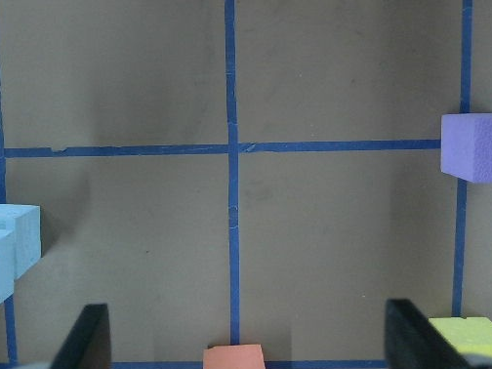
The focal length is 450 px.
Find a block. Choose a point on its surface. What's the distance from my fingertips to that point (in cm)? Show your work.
Where the fingertips would meet: pixel (244, 311), depth ~ 16.0 cm
Block: pixel (226, 363), depth ~ 45.8 cm
Forward = object depth - fingertip depth = 45.8 - 16.0 = 29.8 cm
Right of the fingertips ~ 0.4 cm
Down from the fingertips ~ 15.9 cm
Total distance = sqrt(forward**2 + right**2 + down**2) = sqrt(29.8**2 + 0.4**2 + 15.9**2) = 33.8 cm
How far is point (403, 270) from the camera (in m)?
0.480
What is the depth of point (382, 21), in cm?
45.6
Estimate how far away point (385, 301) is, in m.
0.484
